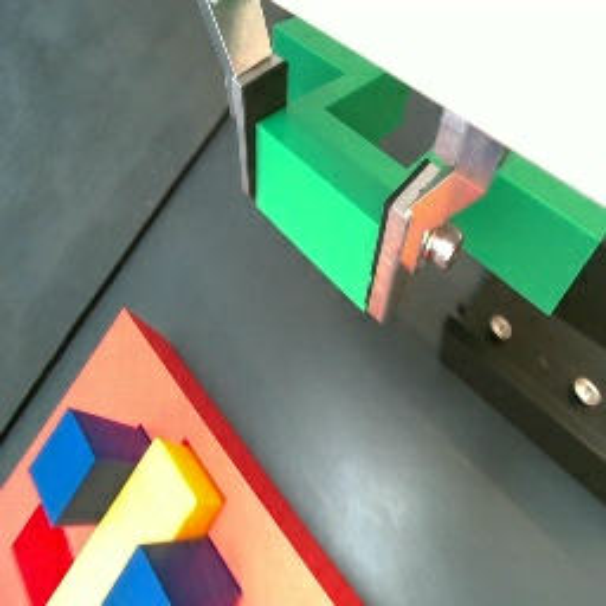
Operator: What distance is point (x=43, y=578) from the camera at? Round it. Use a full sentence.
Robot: From the viewpoint of this photo, point (x=43, y=578) is 23 cm away.
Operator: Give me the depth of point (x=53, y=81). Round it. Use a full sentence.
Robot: Point (x=53, y=81) has a depth from the camera of 32 cm.
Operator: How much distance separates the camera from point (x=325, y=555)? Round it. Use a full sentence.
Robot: From the viewpoint of this photo, point (x=325, y=555) is 23 cm away.
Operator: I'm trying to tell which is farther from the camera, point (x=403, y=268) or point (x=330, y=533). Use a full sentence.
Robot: Between point (x=403, y=268) and point (x=330, y=533), the greater distance from the camera belongs to point (x=330, y=533).
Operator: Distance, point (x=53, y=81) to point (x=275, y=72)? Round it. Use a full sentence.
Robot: The distance from point (x=53, y=81) to point (x=275, y=72) is 28 cm.
